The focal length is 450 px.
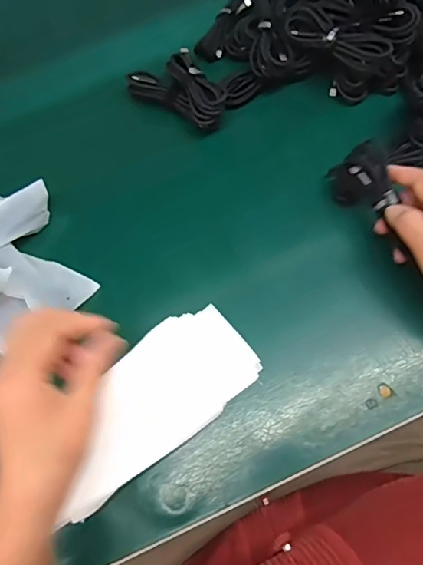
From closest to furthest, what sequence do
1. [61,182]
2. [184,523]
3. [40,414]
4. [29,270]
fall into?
[40,414] → [184,523] → [29,270] → [61,182]

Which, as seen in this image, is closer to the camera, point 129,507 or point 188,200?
point 129,507

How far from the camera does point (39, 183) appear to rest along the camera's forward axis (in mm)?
446

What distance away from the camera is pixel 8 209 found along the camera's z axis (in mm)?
434

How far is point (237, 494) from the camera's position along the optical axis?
367 millimetres

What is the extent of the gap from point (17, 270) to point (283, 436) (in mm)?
282

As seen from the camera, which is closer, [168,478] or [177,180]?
[168,478]

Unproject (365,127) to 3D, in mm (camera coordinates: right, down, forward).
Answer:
(153, -154, 449)

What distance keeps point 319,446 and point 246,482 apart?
0.068m

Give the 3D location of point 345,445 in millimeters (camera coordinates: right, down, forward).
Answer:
(112, 136, 377)

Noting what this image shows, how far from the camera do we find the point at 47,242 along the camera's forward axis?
1.569 feet

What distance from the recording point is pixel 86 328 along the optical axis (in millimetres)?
306

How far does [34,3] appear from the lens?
0.607 meters

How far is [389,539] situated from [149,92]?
0.459m

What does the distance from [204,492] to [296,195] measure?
308 mm

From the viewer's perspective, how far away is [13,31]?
1.961ft

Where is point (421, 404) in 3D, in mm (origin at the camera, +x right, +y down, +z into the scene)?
(175, 102, 377)

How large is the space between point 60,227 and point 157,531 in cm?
31.1

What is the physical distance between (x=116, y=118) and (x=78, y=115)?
0.134ft

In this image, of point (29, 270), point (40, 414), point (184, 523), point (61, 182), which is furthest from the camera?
point (61, 182)

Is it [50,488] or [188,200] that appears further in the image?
[188,200]

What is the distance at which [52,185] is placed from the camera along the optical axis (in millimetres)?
491

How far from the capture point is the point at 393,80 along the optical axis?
473mm
